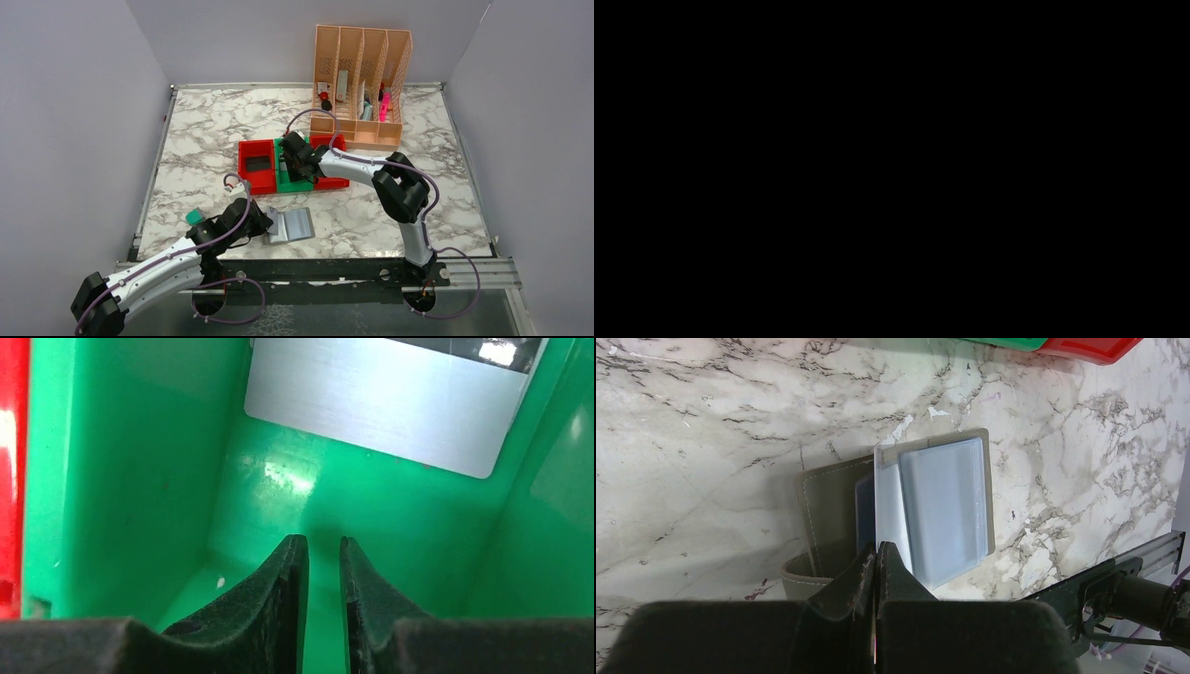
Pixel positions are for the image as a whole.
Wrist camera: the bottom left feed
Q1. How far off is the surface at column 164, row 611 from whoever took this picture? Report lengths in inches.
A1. 5.8 inches

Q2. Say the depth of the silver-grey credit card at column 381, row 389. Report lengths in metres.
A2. 0.129 metres

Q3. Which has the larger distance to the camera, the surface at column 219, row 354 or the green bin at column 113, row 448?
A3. the surface at column 219, row 354

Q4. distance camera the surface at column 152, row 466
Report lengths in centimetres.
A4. 10.9 centimetres

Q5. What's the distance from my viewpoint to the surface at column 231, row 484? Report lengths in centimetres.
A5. 15.5 centimetres

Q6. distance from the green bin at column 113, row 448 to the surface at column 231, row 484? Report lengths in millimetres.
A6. 66 millimetres

